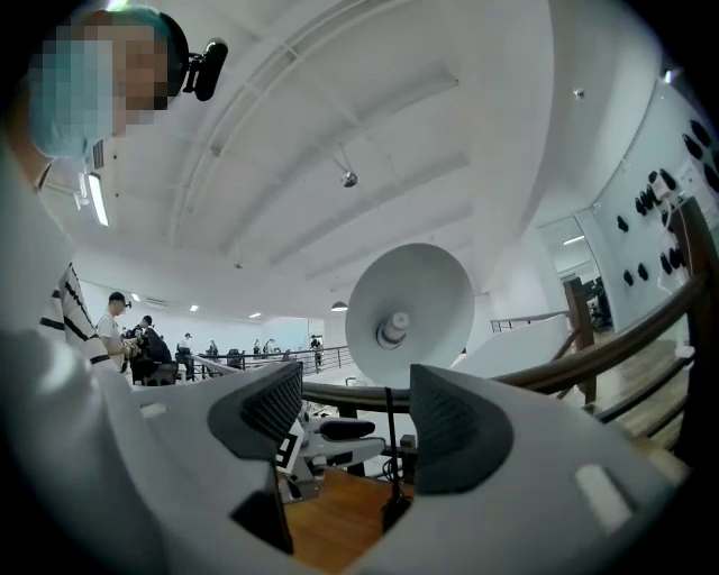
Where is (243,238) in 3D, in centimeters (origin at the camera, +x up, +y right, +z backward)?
(114.5, -280.9, -369.9)

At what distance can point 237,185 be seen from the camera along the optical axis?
7.985ft

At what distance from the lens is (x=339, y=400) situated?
559 mm

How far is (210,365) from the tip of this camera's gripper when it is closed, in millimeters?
2433

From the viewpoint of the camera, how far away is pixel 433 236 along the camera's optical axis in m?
4.452

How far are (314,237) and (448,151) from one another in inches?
137.47

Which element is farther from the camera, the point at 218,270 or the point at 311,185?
the point at 218,270

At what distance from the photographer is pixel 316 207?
10.997ft

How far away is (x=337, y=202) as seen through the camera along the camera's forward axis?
10.903 feet

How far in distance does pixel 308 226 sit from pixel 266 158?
1.836 meters

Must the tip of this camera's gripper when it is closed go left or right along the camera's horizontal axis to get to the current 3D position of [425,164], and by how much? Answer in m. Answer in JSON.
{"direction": "right", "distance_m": 1.277}

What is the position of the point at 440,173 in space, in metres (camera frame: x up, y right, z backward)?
(2.110, 1.615, -2.680)

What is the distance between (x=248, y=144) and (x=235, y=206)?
1.410m

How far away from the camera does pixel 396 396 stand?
1.501ft

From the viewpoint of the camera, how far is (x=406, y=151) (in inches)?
92.59

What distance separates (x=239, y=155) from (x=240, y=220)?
161.4 centimetres

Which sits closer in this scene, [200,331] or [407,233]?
[407,233]

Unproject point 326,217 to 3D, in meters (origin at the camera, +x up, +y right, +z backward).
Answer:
(1.530, -0.671, -3.670)

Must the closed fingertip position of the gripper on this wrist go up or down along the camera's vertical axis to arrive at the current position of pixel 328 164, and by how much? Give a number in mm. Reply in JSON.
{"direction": "up", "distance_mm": 2070}

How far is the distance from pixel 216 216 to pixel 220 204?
1.293 ft

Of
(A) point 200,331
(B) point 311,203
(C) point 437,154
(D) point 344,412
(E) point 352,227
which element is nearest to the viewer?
(D) point 344,412

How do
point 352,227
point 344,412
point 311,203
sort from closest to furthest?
1. point 344,412
2. point 311,203
3. point 352,227

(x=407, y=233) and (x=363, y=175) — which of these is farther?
(x=407, y=233)

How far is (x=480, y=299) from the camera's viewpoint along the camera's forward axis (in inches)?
252.60

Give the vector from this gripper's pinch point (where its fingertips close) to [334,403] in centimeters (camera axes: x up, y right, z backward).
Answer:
(-40.9, -7.7, -46.6)

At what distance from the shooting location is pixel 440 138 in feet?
6.899

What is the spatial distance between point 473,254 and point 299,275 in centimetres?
627.5
